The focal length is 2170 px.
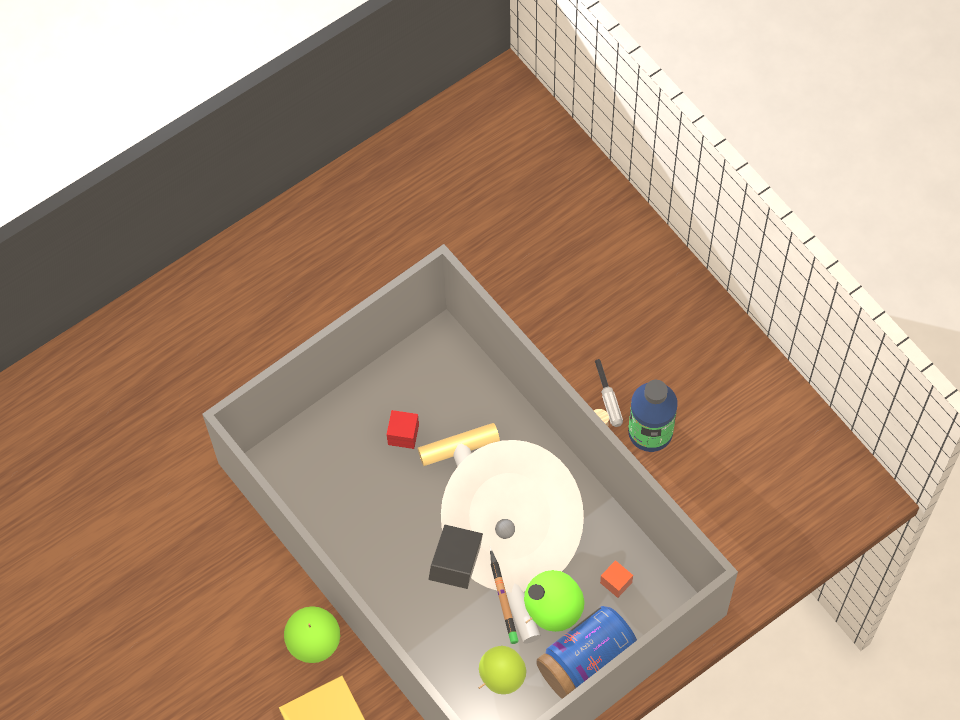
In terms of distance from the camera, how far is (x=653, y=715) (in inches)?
135.94

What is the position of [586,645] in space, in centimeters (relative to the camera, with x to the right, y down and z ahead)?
(13.7, 36.6, 278.4)

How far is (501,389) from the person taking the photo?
118.99 inches

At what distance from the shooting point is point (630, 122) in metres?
3.029

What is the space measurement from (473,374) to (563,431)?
163 millimetres

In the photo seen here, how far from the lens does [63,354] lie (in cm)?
306.1

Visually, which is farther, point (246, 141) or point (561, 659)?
point (246, 141)

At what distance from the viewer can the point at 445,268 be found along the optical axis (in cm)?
295.8

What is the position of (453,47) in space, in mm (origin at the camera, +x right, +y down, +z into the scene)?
(-38, -454, 3154)

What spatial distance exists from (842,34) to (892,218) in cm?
39.1

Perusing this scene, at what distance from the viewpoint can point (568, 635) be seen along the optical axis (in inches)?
110.40

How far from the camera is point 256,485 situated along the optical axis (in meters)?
2.814

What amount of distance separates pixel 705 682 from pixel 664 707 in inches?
3.09

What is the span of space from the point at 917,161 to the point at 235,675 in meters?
1.687

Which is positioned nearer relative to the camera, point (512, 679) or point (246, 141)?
point (512, 679)

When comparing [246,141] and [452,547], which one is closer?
[452,547]

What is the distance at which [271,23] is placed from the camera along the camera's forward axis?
402.6cm
